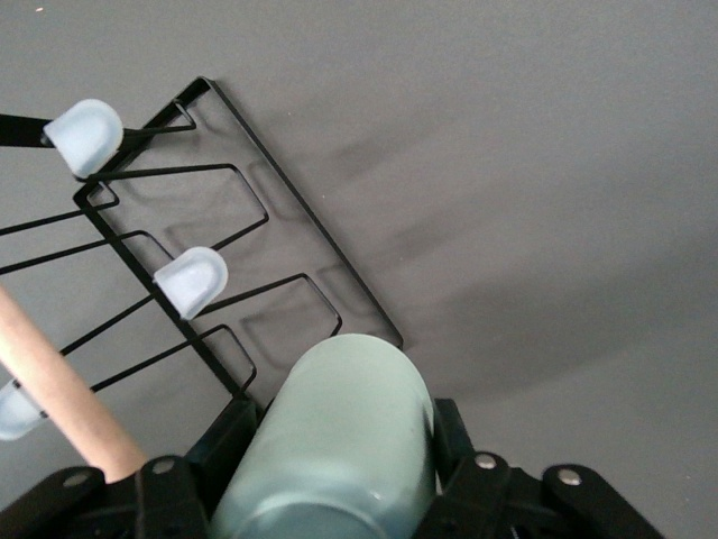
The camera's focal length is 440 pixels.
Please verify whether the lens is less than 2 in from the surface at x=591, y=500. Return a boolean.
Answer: false
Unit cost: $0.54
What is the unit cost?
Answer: $0.54
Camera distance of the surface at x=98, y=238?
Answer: The camera is 12.5 in from the surface at x=98, y=238.
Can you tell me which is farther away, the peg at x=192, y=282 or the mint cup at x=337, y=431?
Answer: It would be the peg.
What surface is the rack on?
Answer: It is on a plain, smooth grey surface.
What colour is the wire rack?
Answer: Black, with white tips
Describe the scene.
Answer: A black gripper holds a pale green, cup-like object at the bottom of the view. Beyond it is a black wire rack with white rounded tips, and a light wooden rod is on the left. Soft shadows fall across the plain grey surface.
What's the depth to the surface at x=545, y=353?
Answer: The depth is 12.2 in.
